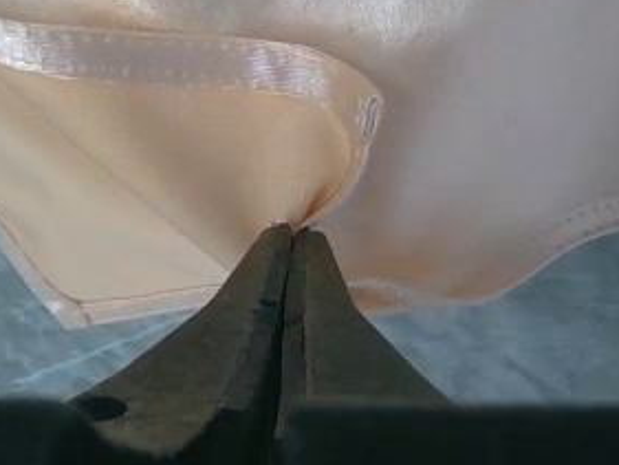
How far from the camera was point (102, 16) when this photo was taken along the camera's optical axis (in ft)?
0.535

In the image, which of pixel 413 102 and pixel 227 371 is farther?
pixel 413 102

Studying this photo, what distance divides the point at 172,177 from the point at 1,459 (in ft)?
0.458

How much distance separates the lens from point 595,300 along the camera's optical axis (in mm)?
212

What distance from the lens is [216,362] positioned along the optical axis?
9.0 cm

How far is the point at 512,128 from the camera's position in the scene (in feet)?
0.548

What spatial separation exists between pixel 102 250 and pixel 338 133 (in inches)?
3.54

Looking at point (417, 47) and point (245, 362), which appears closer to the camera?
point (245, 362)

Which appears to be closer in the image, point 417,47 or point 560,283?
point 417,47

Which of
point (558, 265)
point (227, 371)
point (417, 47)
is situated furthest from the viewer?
point (558, 265)

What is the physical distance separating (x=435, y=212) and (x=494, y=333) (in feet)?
0.196

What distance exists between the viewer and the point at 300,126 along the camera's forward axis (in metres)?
0.165

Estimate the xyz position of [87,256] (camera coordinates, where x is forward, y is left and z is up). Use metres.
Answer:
(0.230, 0.058, -0.006)

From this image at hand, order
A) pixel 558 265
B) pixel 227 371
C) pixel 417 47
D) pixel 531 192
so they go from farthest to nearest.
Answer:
1. pixel 558 265
2. pixel 531 192
3. pixel 417 47
4. pixel 227 371

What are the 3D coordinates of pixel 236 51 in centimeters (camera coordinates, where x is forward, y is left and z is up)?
(16.2, 1.4, 3.4)

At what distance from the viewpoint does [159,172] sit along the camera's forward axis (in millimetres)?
172

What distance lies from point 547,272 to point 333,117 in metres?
0.076

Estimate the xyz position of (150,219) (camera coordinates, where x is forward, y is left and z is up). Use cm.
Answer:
(21.6, 3.9, 0.4)

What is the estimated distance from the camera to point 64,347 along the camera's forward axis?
25.5cm

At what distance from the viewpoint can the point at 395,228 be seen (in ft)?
0.584

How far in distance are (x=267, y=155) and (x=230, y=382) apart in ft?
0.282

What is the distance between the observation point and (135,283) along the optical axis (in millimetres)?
233
